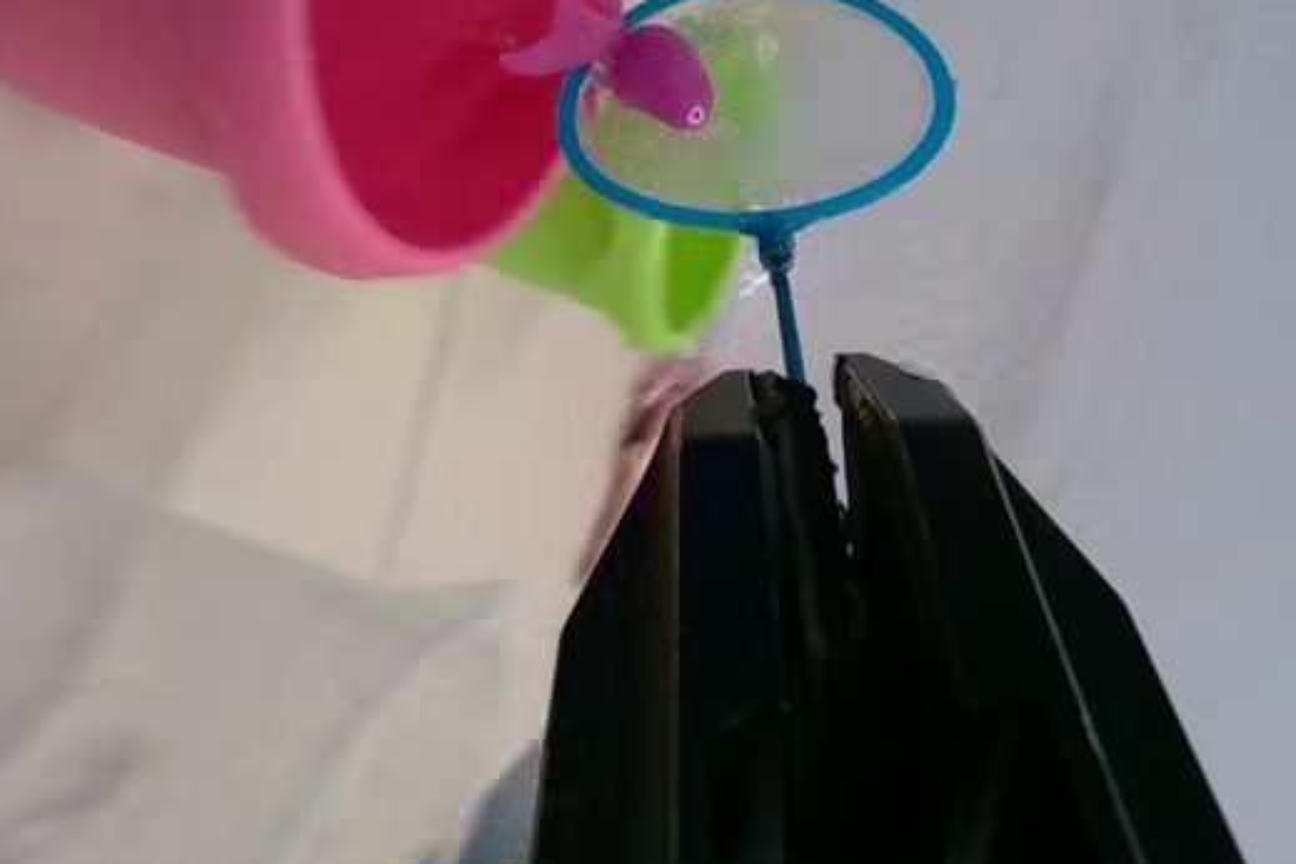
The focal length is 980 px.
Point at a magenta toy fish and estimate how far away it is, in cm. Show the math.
Position in the image: (652, 66)
Opposite edges: (547, 34), (715, 91)
Size in the image = √((715 − 547)² + (91 − 34)²) = 177 px
Actual size ≈ 3.4 cm
Distance from the camera = focal length × actual size / size in the image = 980 × 3.4 / 177 = 18.8 cm
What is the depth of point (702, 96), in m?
0.19
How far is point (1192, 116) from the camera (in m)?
0.68
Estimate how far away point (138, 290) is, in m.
0.22
